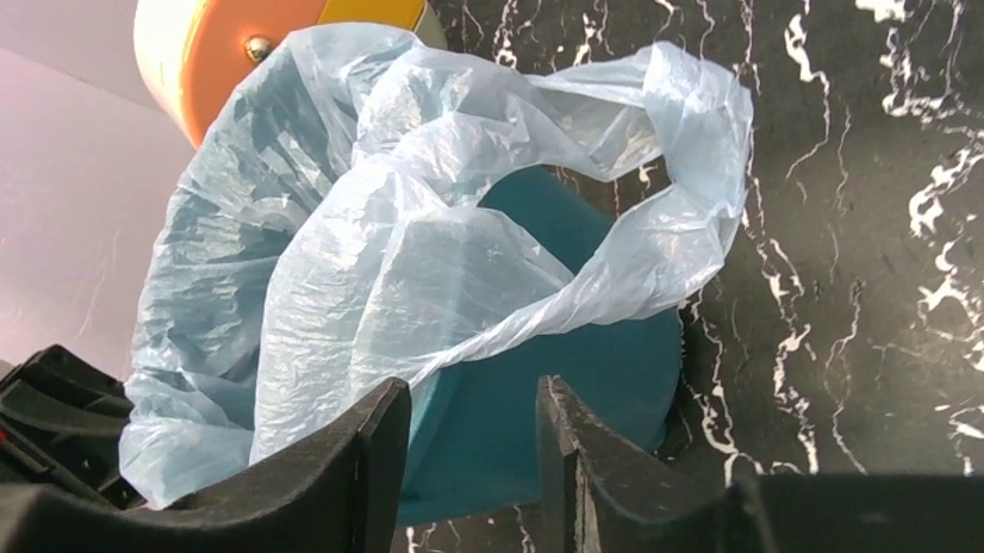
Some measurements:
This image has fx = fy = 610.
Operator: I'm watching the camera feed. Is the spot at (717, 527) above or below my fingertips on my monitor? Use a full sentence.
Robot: In the photo, the spot at (717, 527) is below the fingertips.
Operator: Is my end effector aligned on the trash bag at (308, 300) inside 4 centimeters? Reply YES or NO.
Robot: NO
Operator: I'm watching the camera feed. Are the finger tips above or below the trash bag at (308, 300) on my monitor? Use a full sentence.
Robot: In the photo, the finger tips are below the trash bag at (308, 300).
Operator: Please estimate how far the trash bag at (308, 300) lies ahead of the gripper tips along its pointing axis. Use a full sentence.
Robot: The fingertips would draw level with the trash bag at (308, 300) after a forward move of 2.2 inches.
